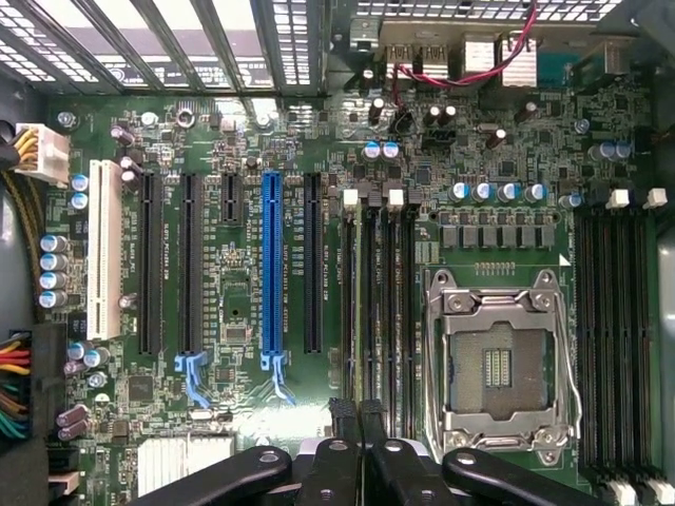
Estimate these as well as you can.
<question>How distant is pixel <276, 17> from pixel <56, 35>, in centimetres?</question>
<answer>9.0 cm</answer>
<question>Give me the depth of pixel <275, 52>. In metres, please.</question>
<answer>0.175 m</answer>
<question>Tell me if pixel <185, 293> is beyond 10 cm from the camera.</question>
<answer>Yes</answer>
